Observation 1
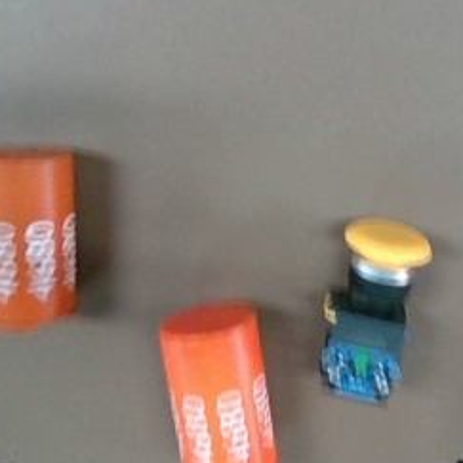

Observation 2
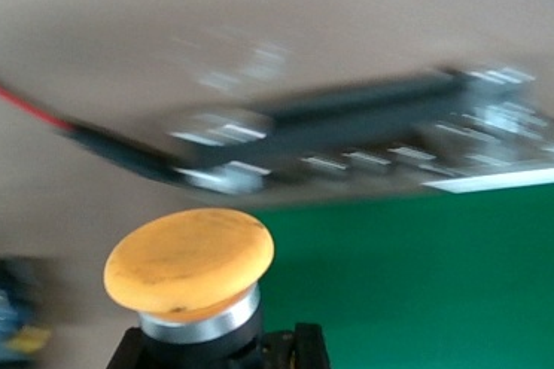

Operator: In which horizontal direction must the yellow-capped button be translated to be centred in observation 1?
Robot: left
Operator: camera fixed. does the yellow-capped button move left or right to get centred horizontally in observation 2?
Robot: right
